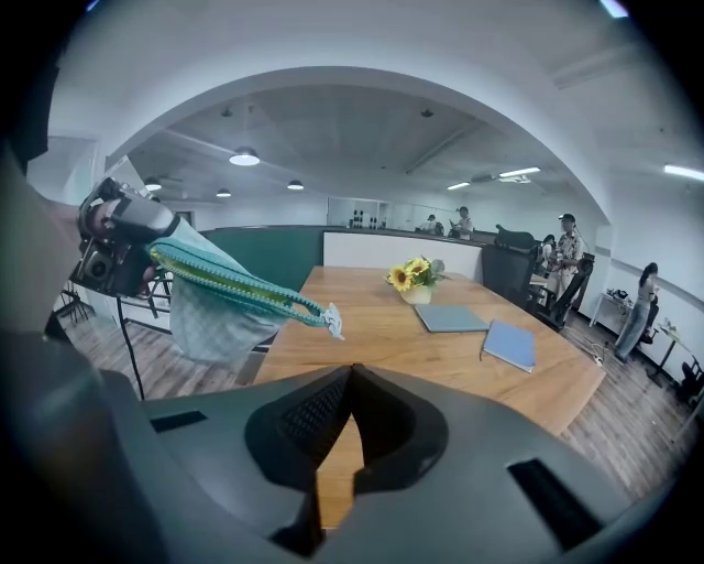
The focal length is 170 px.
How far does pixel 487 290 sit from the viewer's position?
30.22 inches

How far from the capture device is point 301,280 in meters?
1.046

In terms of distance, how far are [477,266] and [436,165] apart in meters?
4.609

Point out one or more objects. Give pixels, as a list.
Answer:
- zipper pouch (213, 303)

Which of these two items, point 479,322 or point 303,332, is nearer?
point 303,332

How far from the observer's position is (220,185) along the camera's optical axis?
371.9 centimetres

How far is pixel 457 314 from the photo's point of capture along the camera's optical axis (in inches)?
20.17

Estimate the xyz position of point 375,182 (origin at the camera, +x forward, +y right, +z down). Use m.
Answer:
(4.766, 0.708, -3.165)

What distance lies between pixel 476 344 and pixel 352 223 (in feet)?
18.382

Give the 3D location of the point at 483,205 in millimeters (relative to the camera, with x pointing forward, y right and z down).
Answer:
(4325, 4250, -2516)

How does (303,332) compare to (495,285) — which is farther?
(495,285)

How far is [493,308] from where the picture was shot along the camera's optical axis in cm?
57.1

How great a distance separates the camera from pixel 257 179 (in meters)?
4.017

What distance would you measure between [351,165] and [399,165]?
57.72 inches

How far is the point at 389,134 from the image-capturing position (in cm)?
297.1

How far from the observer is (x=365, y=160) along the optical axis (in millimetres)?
4220

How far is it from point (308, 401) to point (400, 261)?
1014 mm

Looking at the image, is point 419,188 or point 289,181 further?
point 419,188
